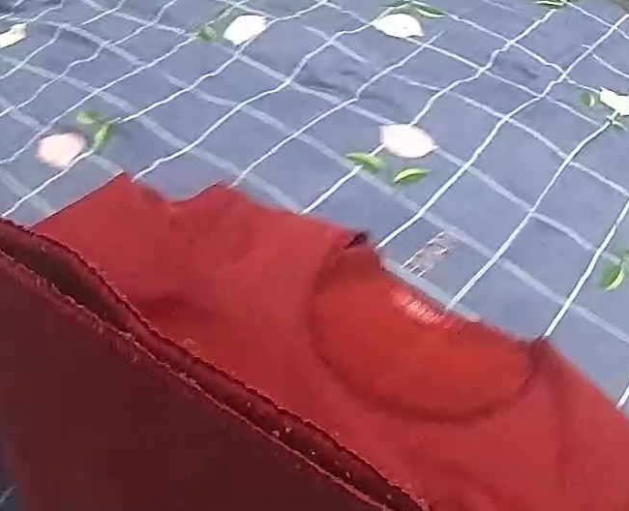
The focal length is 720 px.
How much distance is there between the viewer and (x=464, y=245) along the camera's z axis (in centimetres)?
53.8

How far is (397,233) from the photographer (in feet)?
1.782

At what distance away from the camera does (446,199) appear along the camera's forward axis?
1.876ft

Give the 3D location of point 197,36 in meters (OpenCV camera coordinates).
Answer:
(-0.129, -0.236, 0.747)

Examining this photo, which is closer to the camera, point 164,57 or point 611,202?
point 611,202

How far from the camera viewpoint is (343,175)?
59.1cm

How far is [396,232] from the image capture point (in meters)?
0.543

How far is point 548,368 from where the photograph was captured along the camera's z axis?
0.440 m

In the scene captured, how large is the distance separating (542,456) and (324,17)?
1.767 ft

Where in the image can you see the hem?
(201, 361)

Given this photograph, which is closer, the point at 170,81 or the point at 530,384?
the point at 530,384

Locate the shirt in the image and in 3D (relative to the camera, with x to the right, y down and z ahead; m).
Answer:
(530, 419), at (0.129, 0.097, 0.410)

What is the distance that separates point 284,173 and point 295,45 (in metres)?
0.196

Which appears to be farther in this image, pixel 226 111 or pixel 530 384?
pixel 226 111

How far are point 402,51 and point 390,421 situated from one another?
1.410ft

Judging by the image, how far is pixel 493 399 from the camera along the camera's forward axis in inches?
16.55

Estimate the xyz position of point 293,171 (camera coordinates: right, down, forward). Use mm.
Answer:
(-18, -69, 594)

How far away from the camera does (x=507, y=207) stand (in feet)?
1.865

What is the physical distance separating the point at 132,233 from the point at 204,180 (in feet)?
0.335
